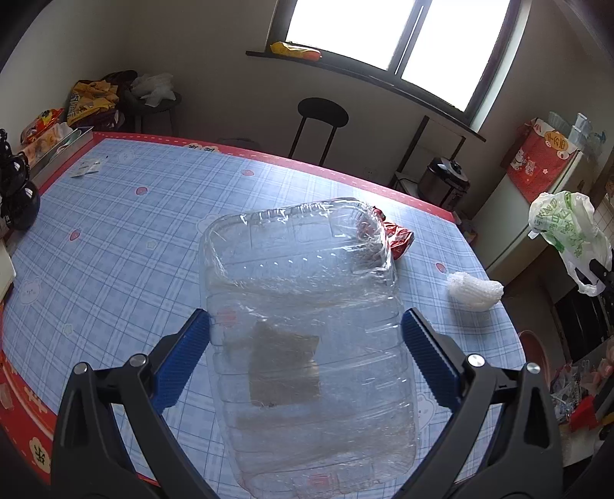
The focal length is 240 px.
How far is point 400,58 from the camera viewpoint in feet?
3.178

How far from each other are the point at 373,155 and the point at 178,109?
1203 millimetres

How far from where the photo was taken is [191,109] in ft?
3.413

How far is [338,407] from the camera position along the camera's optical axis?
0.102 meters

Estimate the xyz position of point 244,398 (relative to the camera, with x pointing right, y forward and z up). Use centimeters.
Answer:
(-3.3, 10.1, -7.9)

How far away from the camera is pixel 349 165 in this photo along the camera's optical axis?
1416mm

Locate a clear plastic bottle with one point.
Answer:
[307,345]

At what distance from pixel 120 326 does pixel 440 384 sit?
0.323m

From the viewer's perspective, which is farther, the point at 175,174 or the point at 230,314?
the point at 175,174

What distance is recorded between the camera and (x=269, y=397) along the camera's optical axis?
10.3cm

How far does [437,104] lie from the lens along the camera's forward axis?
46.40 inches

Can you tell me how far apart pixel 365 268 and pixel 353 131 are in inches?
51.60

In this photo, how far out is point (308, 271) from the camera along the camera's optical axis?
0.129m

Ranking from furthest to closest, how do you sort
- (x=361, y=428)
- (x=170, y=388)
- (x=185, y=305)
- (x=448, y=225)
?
(x=448, y=225), (x=185, y=305), (x=361, y=428), (x=170, y=388)

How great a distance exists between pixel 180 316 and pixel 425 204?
62.1cm

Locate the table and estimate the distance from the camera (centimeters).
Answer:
(114, 229), 29.7 centimeters

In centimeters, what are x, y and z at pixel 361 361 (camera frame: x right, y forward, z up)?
(2.8, 11.2, -6.0)

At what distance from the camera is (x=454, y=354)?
6.9 centimetres

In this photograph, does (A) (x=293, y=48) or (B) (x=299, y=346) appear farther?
(A) (x=293, y=48)
